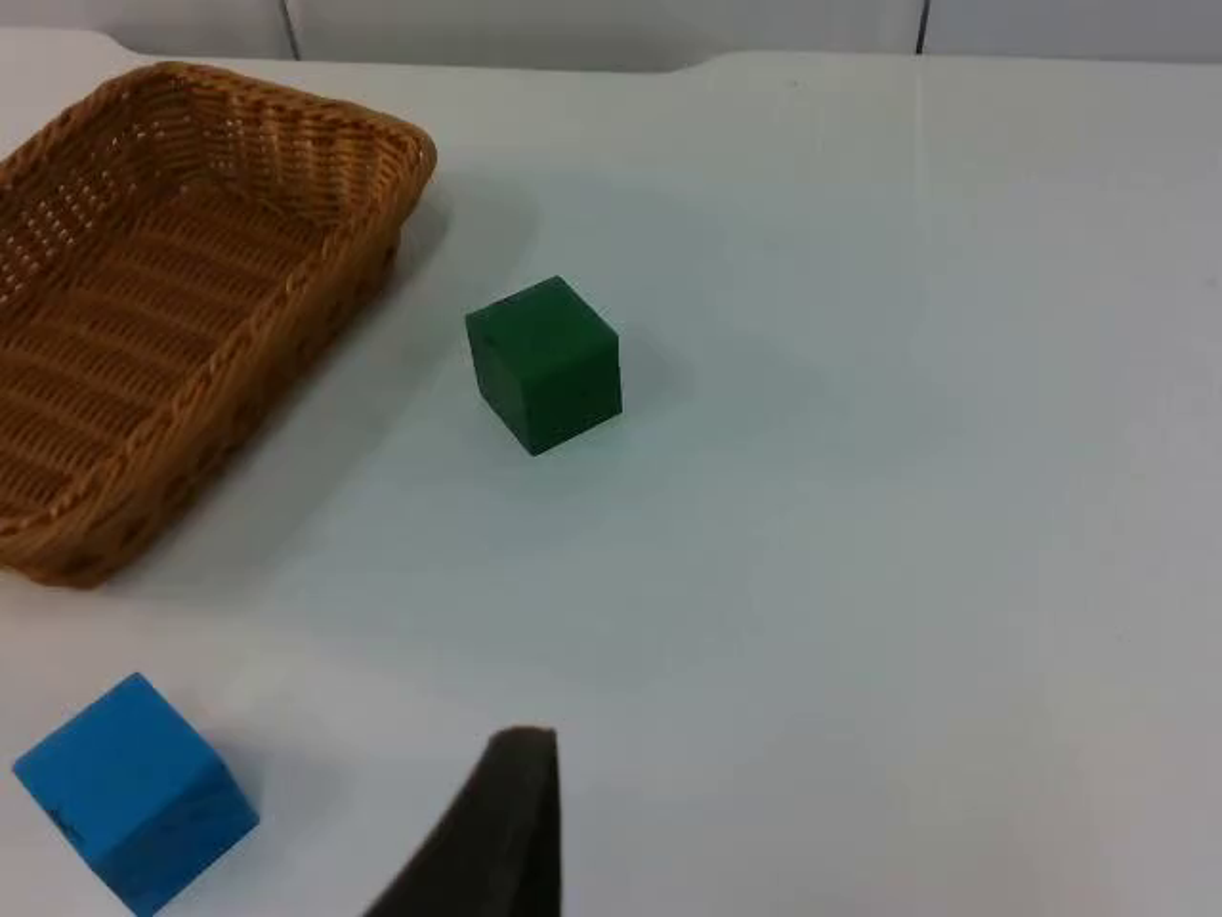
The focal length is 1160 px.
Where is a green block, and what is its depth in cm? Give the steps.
Pixel: (545, 354)
Edges: (514, 294), (582, 431)
Span in the image = √((582 - 514)² + (431 - 294)²) = 153 px
Actual span ≈ 6.7 cm
Distance = focal length · actual span / span in the image = 1160 · 6.7 / 153 = 50.8 cm
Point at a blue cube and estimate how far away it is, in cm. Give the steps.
Pixel: (128, 782)
Edges: (76, 717), (203, 869)
Span in the image = √((203 - 76)² + (869 - 717)²) = 198 px
Actual span ≈ 6.7 cm
Distance = focal length · actual span / span in the image = 1160 · 6.7 / 198 = 39.3 cm
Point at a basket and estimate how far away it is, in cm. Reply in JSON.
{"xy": [201, 220], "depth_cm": 61.8}
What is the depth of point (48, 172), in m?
0.576
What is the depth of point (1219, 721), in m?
0.422
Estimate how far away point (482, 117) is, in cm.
68.8
